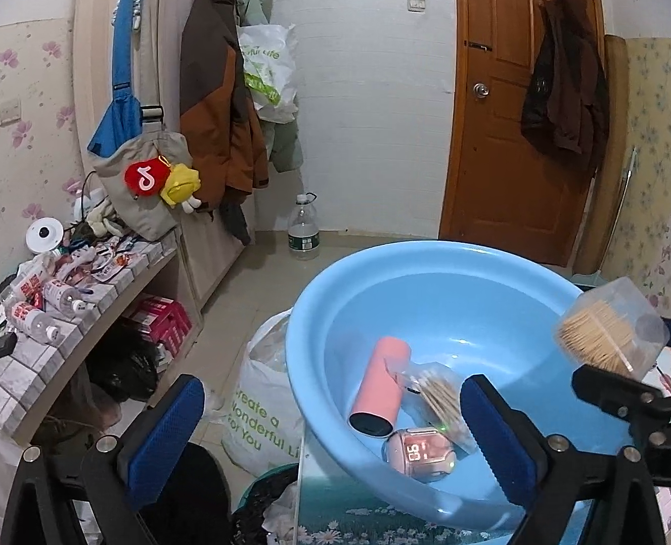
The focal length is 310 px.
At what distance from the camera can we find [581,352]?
12.0 cm

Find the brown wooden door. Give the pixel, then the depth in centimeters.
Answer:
(514, 111), 120.5 centimeters

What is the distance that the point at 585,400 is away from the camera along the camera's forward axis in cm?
10.8

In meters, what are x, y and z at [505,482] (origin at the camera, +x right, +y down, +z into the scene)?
(0.050, 0.060, 0.065)

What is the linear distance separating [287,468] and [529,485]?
514mm

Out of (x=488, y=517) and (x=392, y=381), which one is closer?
(x=488, y=517)

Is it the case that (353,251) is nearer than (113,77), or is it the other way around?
(113,77)

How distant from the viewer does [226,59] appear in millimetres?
678

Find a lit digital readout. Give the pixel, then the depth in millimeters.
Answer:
(418, 453), 177 millimeters

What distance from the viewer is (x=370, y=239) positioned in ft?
5.459

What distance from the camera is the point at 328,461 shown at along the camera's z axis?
0.643 ft

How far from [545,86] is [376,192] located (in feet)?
3.412

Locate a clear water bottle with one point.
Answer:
(303, 228)

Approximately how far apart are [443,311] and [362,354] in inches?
3.73

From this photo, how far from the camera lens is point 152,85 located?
0.644m

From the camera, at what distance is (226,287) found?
1373 millimetres

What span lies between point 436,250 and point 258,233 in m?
1.531

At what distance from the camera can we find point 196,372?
93.4 cm

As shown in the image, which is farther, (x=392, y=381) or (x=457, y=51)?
(x=457, y=51)

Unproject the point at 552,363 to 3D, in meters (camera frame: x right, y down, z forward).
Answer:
(0.197, 0.080, 0.223)

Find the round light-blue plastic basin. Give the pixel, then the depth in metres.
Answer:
[434,268], 0.288 metres
